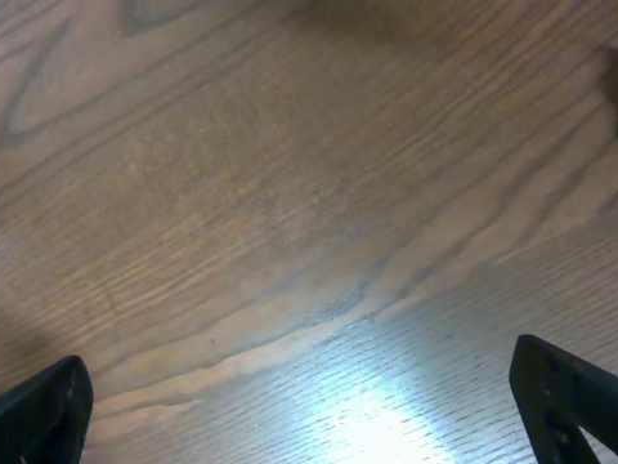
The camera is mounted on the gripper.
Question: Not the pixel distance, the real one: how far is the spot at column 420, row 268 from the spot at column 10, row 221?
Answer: 30.3 cm

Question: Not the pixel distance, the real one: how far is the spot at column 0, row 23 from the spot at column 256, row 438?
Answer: 35.5 cm

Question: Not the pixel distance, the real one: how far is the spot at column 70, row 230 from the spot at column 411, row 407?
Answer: 27.0 cm

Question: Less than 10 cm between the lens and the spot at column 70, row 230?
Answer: no

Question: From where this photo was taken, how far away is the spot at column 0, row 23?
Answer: 29.3 cm

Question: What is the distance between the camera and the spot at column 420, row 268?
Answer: 26.5 cm

